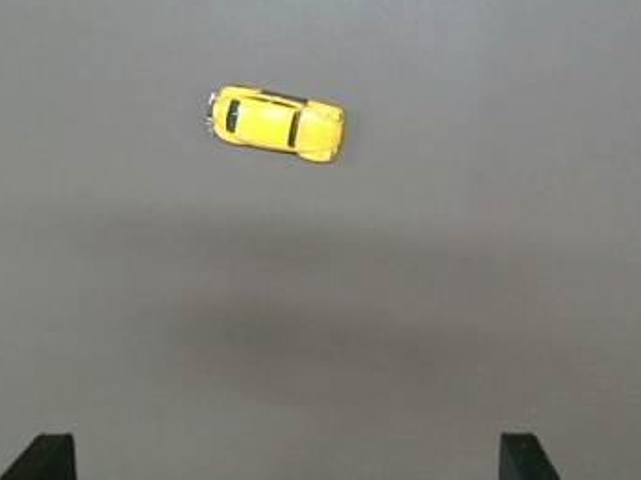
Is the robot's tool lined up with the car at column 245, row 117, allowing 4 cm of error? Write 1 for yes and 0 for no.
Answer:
0
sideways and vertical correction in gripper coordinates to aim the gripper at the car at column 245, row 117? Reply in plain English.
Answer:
Aligning the claw with the car at column 245, row 117 in gripper coordinates takes 6.1 cm to the left and 7.3 cm up.
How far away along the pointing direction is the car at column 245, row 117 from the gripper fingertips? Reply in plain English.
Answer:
The car at column 245, row 117 lies ahead of the gripper tips, along the gripper axis, by 40.6 cm.
